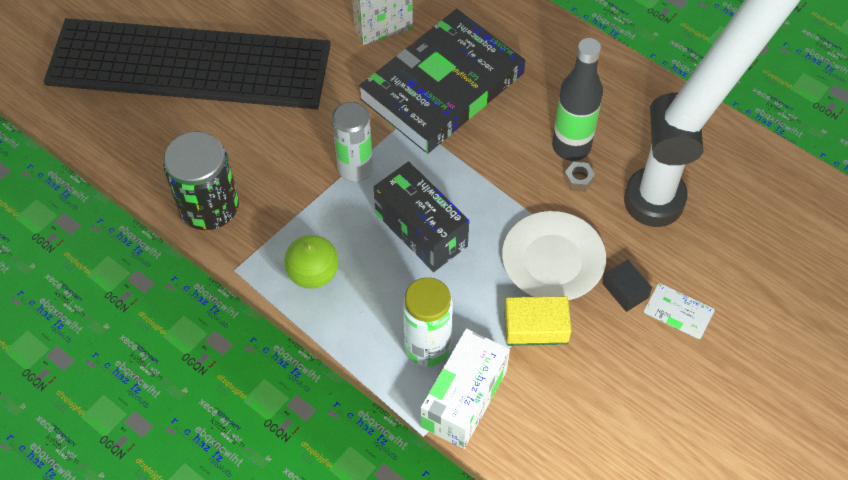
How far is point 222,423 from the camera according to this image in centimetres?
238.9

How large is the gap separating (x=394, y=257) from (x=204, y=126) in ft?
1.234

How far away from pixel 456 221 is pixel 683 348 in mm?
358

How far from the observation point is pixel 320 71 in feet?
6.106

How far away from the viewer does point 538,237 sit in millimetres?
1718

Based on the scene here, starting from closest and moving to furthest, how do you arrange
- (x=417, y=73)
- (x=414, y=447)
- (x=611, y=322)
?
1. (x=611, y=322)
2. (x=417, y=73)
3. (x=414, y=447)

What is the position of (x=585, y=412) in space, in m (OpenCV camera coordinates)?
(0.216, 0.231, 1.587)

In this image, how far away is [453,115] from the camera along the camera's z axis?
5.875 ft

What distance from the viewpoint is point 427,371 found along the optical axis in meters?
1.616

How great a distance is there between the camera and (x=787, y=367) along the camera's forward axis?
1.619 metres

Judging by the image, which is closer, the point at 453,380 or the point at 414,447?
the point at 453,380

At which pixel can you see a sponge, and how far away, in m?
(537, 321), 1.609 m

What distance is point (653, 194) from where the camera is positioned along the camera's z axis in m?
1.692

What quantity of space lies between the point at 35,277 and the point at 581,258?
1.368 metres

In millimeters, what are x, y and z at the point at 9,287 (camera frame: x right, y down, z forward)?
(-890, 102, 2547)

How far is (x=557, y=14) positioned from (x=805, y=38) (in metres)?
1.192

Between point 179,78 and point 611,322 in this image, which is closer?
point 611,322

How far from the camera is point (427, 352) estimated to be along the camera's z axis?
1575mm

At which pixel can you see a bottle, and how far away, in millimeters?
[579,105], 1672 millimeters
